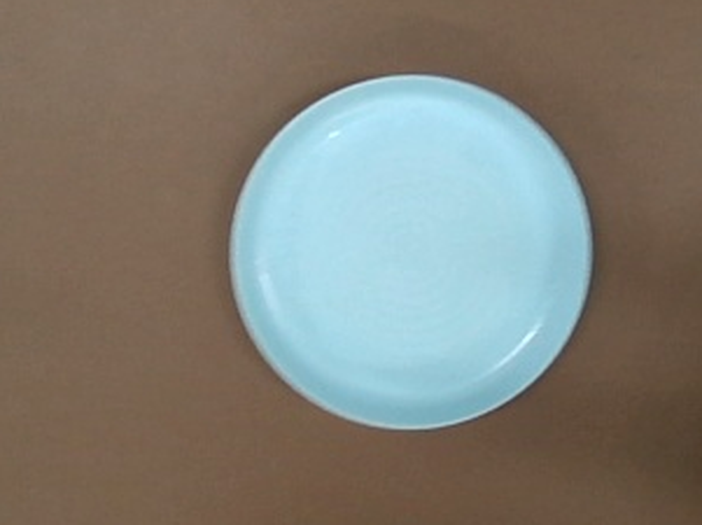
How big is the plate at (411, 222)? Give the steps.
True size ≈ 18.7 cm
Edges: (232, 252), (591, 252)
Size in pixels = 591 - 232 = 359 px
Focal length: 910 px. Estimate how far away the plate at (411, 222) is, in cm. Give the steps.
Distance = focal length × true size / size in pixels = 910 × 18.7 / 359 = 47.4 cm
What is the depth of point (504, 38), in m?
0.472
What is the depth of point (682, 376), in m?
0.503
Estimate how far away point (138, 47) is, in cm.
46.9
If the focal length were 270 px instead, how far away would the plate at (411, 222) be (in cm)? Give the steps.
Distance = focal length × true size / size in pixels = 270 × 18.7 / 359 = 14.1 cm
